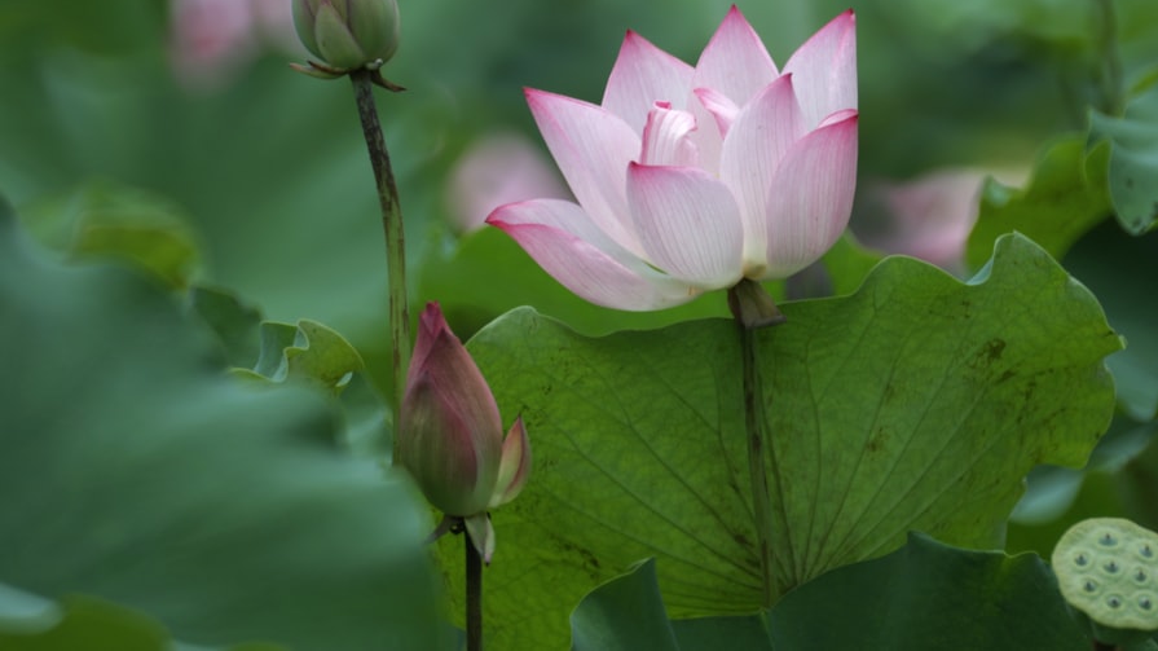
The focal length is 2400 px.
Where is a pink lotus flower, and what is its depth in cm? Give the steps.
Pixel: (696, 170)
Edges: (525, 247), (857, 95)
Apparent size = sqrt((857 - 525)^2 + (247 - 95)^2) = 365 px
Actual size ≈ 18.6 cm
Distance from the camera = focal length * actual size / apparent size = 2400 * 18.6 / 365 = 122.3 cm
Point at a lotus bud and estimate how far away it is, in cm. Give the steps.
Pixel: (457, 432)
Edges: (423, 311), (488, 562)
Apparent size = sqrt((488 - 423)^2 + (562 - 311)^2) = 259 px
Actual size ≈ 12.1 cm
Distance from the camera = focal length * actual size / apparent size = 2400 * 12.1 / 259 = 112.1 cm
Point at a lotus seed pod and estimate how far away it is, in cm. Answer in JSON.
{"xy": [1123, 576], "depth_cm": 111.9}
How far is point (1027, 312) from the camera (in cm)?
123.9
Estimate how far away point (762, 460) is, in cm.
123.0
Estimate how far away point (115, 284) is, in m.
1.129
